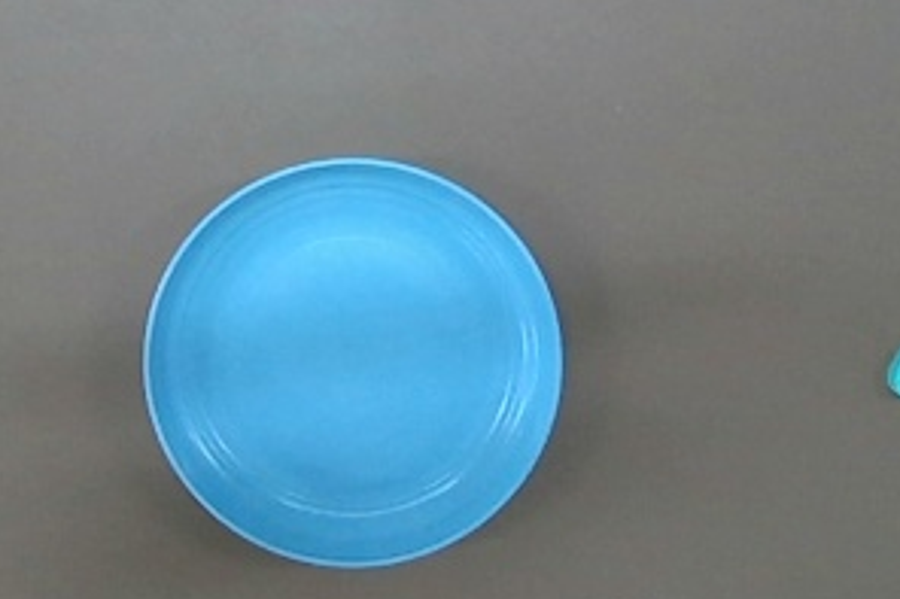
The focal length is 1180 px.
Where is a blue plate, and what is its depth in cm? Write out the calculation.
Location: (354, 323)
Opposite edges: (207, 508), (499, 216)
Size in pixels = √((499 − 207)² + (508 − 216)²) = 413 px
Real size ≈ 19.7 cm
Distance = focal length × real size / size in pixels = 1180 × 19.7 / 413 = 56.3 cm
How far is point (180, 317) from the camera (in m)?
0.564
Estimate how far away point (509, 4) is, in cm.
56.7
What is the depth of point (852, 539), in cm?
58.9
